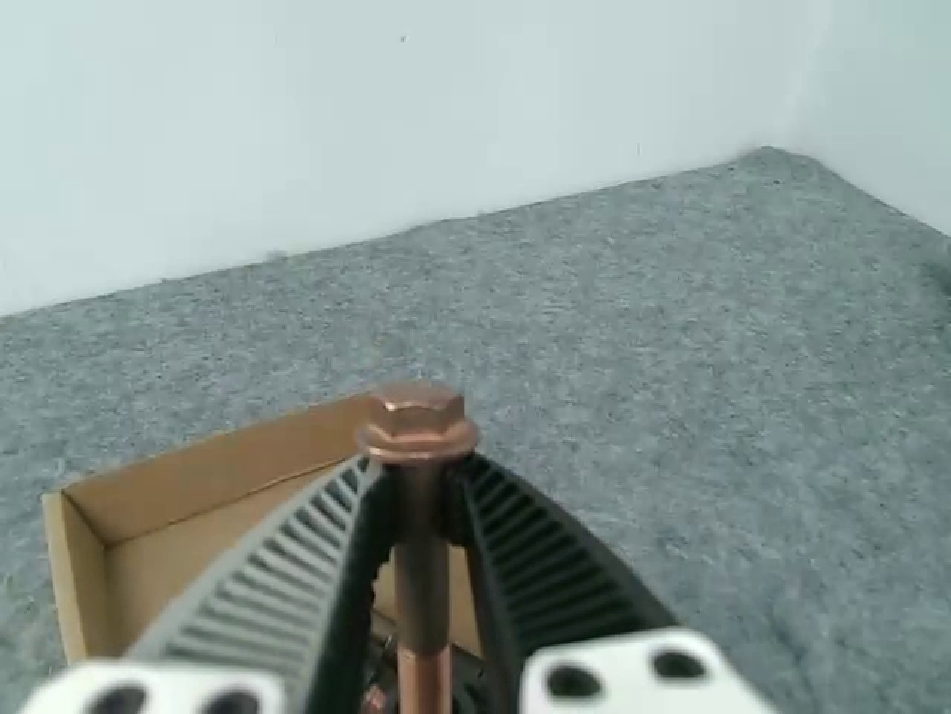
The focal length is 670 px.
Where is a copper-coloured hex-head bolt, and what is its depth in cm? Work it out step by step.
Position in the image: (418, 427)
Edges: (417, 381), (417, 464)
Apparent span = 464 − 381 = 83 px
Actual span ≈ 1.3 cm
Depth = focal length × actual span ÷ apparent span = 670 × 1.3 ÷ 83 = 10.5 cm
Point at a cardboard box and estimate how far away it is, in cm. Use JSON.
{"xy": [134, 531], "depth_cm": 25.5}
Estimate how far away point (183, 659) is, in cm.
7.3
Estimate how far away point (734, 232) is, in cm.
46.2
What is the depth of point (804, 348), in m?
0.38
